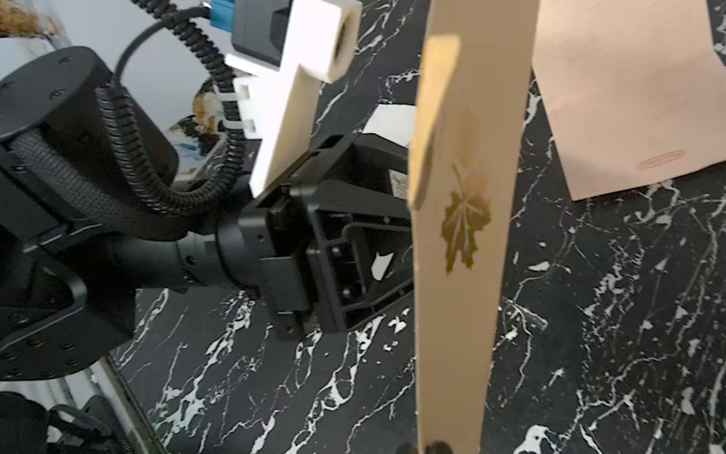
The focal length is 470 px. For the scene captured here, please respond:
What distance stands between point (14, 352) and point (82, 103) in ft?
0.386

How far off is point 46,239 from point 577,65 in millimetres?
375

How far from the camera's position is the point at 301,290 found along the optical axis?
204mm

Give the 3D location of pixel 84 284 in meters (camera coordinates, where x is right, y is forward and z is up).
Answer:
(-0.125, 0.236, -0.024)

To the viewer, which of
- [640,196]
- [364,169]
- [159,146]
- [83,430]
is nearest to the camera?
[159,146]

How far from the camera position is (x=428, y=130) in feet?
0.252

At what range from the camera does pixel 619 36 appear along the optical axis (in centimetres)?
35.0

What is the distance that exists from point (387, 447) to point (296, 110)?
0.802 feet

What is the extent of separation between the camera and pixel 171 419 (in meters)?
0.473

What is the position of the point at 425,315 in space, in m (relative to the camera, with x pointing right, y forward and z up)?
(0.011, 0.082, -0.014)

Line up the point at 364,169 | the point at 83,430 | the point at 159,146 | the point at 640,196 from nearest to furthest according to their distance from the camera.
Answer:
1. the point at 159,146
2. the point at 364,169
3. the point at 640,196
4. the point at 83,430

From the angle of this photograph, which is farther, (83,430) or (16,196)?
(83,430)

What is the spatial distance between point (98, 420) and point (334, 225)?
42.2 cm

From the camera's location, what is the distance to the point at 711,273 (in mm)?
274

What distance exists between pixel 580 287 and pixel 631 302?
34mm

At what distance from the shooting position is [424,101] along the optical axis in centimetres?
7.8

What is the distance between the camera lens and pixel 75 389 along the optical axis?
56.7 centimetres

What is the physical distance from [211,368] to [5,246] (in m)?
0.257

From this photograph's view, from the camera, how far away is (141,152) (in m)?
0.201

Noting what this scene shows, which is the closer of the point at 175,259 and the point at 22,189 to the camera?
the point at 22,189

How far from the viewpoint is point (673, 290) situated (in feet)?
0.927

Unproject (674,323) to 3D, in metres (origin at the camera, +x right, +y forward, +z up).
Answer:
(0.199, 0.275, -0.057)

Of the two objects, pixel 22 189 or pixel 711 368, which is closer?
pixel 22 189
